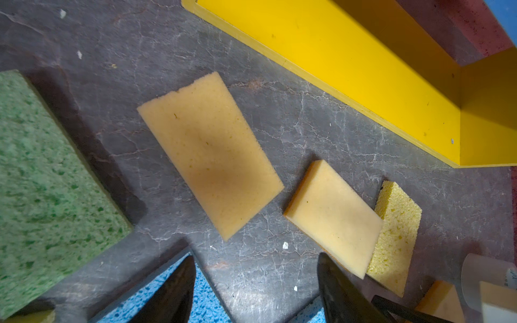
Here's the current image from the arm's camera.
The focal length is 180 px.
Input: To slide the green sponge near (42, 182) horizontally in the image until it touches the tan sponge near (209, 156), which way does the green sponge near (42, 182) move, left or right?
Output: right
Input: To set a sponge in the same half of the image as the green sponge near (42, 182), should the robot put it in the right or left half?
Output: left
